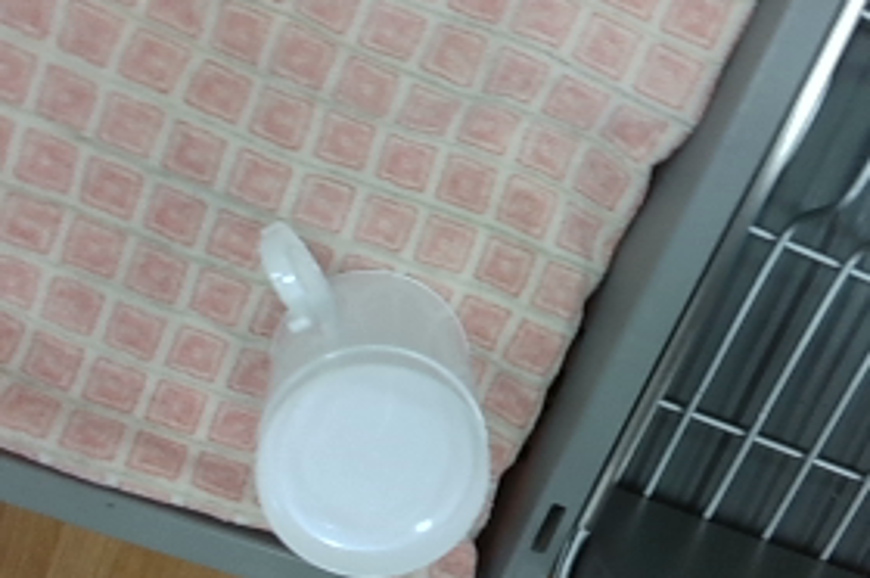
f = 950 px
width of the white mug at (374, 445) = 6 centimetres
